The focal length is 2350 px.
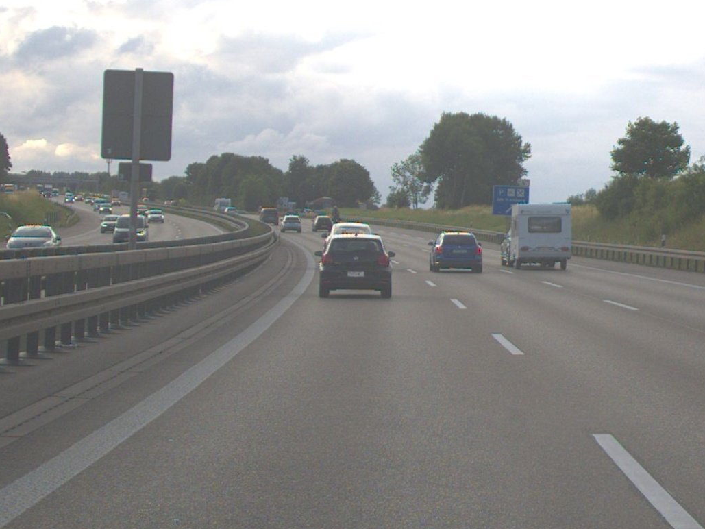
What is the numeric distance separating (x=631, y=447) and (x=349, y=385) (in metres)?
6.72

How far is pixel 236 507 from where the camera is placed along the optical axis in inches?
502

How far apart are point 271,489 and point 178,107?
29.6 m

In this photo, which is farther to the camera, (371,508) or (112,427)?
(112,427)

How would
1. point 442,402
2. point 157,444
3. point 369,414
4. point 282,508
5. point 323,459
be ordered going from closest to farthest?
1. point 282,508
2. point 323,459
3. point 157,444
4. point 369,414
5. point 442,402

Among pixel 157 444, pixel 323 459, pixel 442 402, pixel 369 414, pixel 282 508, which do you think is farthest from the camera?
pixel 442 402

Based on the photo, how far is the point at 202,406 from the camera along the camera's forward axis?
19.6 meters

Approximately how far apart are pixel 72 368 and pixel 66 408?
4.63 meters

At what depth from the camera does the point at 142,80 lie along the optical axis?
1689 inches

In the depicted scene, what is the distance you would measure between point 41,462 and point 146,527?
3428 millimetres

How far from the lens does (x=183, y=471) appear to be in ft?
47.9

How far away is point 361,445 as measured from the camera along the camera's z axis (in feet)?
54.4

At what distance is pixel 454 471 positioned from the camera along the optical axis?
48.5 feet

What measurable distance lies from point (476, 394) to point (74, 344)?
303 inches

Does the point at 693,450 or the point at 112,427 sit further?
the point at 112,427

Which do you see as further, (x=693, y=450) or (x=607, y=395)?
(x=607, y=395)

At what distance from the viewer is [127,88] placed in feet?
141

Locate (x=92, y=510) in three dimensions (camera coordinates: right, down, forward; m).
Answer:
(-1.38, 1.30, 12.57)

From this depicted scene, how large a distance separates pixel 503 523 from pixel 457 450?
399 cm

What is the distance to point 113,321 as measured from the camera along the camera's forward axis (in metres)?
31.9

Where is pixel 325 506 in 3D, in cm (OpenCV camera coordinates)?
(-15, 131, 1284)

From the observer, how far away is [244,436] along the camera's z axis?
1712 cm

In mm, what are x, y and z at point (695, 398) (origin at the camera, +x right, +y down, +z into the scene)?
(3108, 1208, 21190)
